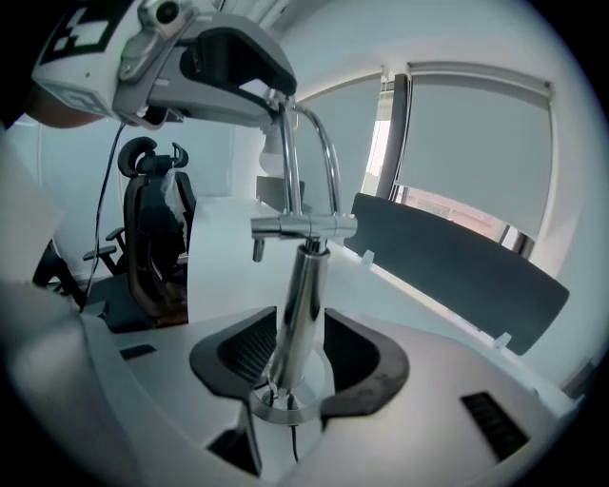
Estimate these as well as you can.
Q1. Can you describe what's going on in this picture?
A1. A fisheye view shows a bright room with pale walls, white desk surfaces and shaded windows. A shiny metal fixture with a crossbar and curved tubes stands in the middle, between dark gripper-like jaws. A grey and white device with black-and-white markers is at the upper left, above an office chair.

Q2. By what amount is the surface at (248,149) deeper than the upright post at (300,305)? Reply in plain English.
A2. The depth gap between the upright post at (300,305) and the farther surface at (248,149) is 1275 millimetres.

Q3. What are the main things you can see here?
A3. A chrome fixture, dark gripper jaws, an office chair, white desk surfaces, a dark divider panel, window shades and a device with black-and-white markers.

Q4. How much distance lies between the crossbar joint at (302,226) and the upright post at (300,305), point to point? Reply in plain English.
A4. Measured point to point, the crossbar joint at (302,226) and the upright post at (300,305) are 56 millimetres apart.

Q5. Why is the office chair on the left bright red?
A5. It isn't red; it's black.

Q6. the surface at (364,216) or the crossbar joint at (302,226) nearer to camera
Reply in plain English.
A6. The nearer to the camera, of the surface at (364,216) and the crossbar joint at (302,226), is the crossbar joint at (302,226).

